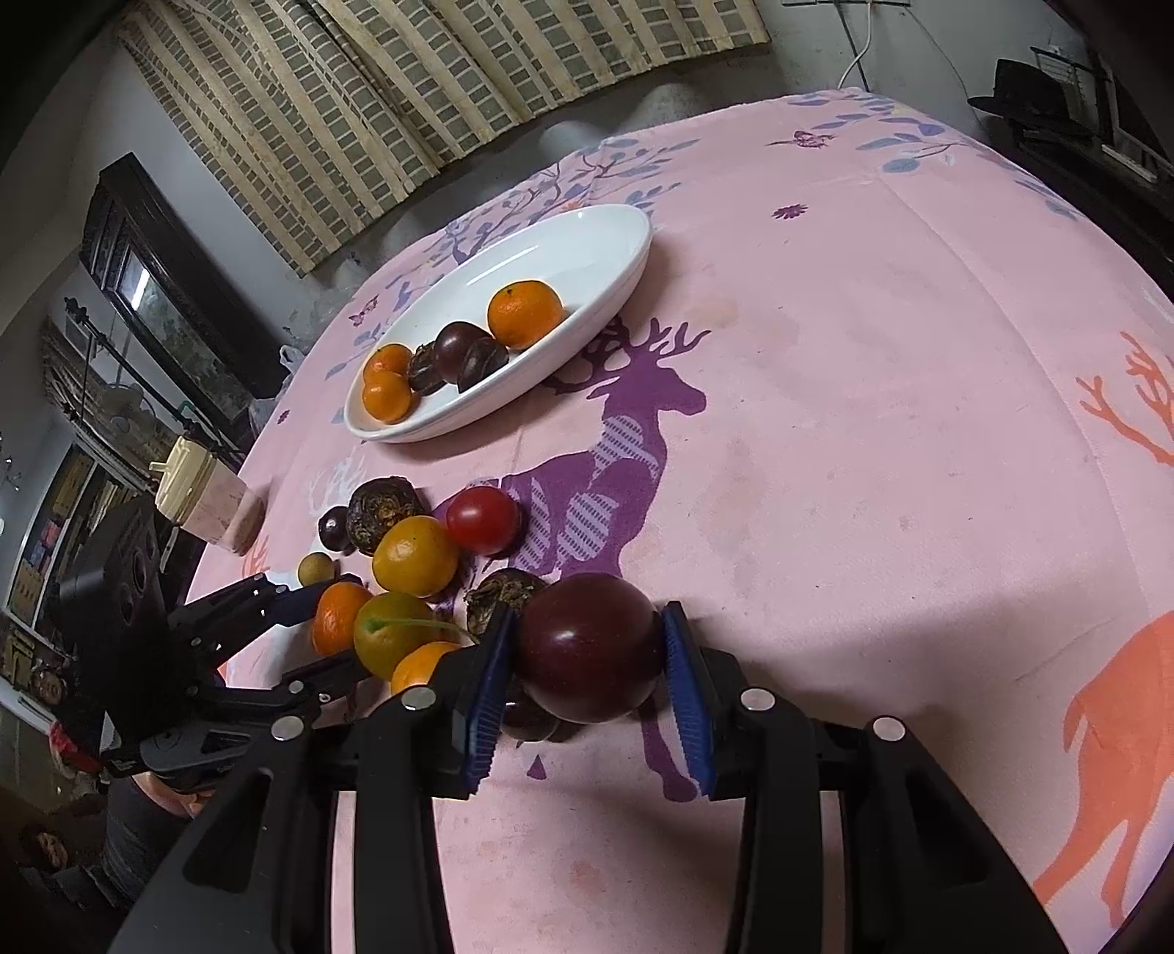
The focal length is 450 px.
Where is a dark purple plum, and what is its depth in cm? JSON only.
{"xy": [587, 646], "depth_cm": 10.2}
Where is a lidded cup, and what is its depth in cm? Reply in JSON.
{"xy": [210, 502], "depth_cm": 31.8}
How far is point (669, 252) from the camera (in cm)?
27.6
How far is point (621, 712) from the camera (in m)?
0.108
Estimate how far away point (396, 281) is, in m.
0.569
